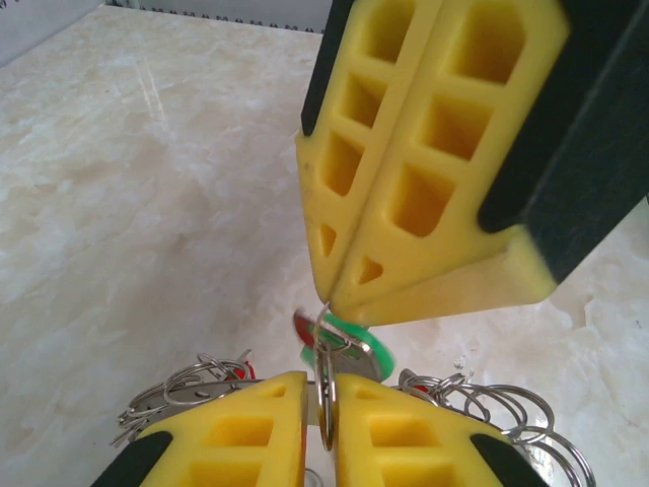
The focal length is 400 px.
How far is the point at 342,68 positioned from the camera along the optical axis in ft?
0.241

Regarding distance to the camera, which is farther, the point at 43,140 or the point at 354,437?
the point at 43,140

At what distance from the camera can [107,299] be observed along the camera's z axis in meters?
0.274

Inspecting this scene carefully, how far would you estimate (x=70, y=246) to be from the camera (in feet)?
0.996

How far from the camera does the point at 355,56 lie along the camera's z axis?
0.071 metres

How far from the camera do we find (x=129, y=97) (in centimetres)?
43.6

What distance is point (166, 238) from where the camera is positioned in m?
0.309

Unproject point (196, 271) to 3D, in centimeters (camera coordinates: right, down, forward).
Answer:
(-8.8, 1.8, 29.0)

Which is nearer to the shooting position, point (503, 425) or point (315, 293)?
point (503, 425)

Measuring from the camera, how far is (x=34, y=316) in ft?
0.871

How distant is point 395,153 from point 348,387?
47 mm

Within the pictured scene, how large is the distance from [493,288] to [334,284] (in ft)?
0.093

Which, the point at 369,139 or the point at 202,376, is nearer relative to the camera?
the point at 369,139

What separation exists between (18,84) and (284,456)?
564 mm

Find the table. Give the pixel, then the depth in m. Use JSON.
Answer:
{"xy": [152, 183], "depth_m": 0.349}

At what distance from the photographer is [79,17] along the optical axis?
0.581 metres

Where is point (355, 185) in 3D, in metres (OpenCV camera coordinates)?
(0.007, -0.011, 0.071)

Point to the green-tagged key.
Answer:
[360,347]

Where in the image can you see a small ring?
[325,416]

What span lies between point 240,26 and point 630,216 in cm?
51.5
